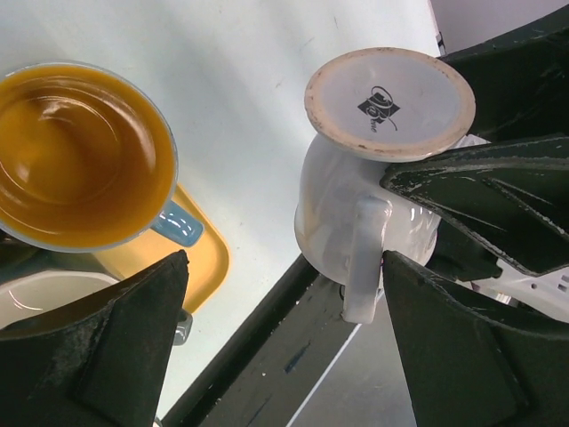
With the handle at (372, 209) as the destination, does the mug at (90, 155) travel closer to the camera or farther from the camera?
closer
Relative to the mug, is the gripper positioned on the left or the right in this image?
right
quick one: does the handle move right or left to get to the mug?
left
